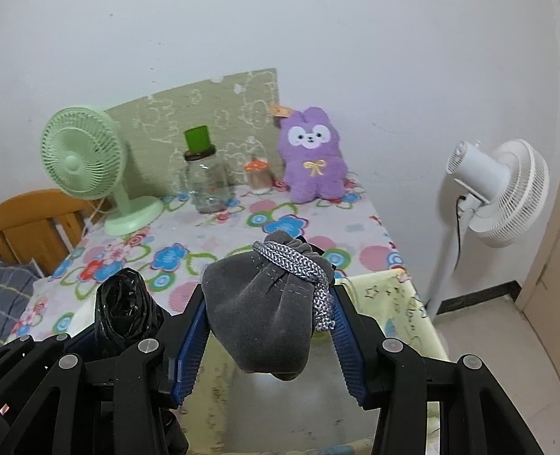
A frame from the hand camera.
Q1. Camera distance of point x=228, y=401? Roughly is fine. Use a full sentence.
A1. Looking through the camera, point x=228, y=401 is about 0.23 m away.

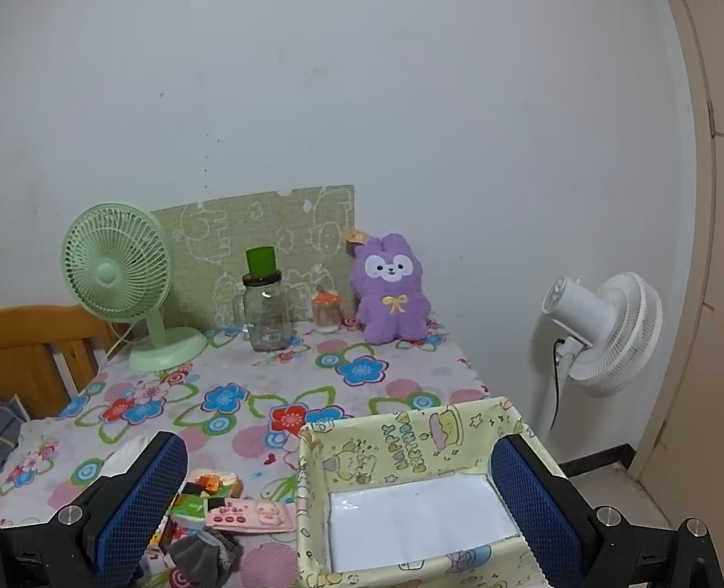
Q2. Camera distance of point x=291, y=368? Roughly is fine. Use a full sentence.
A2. Looking through the camera, point x=291, y=368 is about 0.59 m away.

